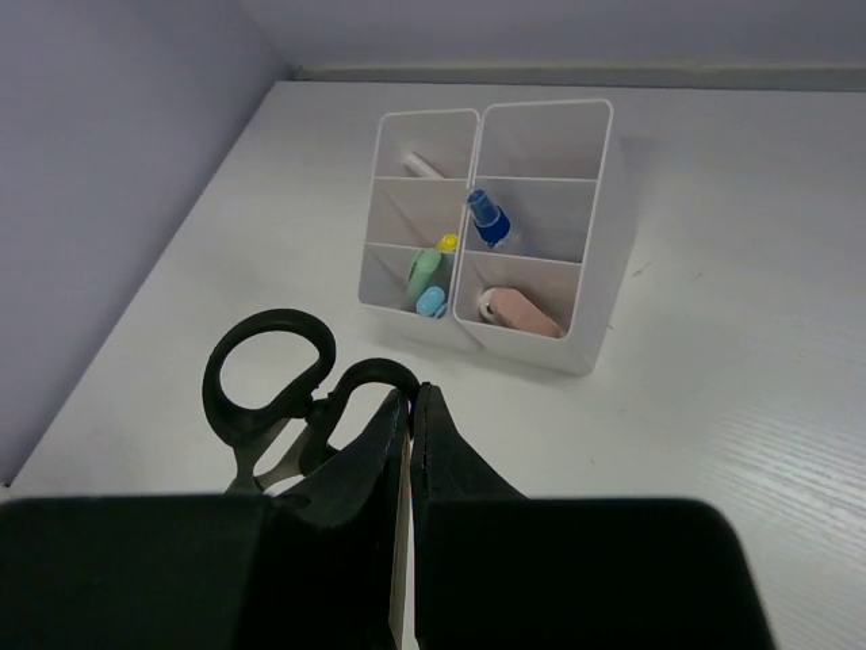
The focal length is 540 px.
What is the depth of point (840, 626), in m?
0.29
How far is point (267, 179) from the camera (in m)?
0.72
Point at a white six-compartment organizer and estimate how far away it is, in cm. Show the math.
Pixel: (545, 159)
Opposite edges: (369, 209), (632, 241)
Apparent span = sqrt((632 - 369)^2 + (241 - 209)^2) = 265 px
True span: about 21.5 cm
Distance = focal length * true span / apparent span = 540 * 21.5 / 265 = 43.8 cm
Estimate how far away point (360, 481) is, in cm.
8.3
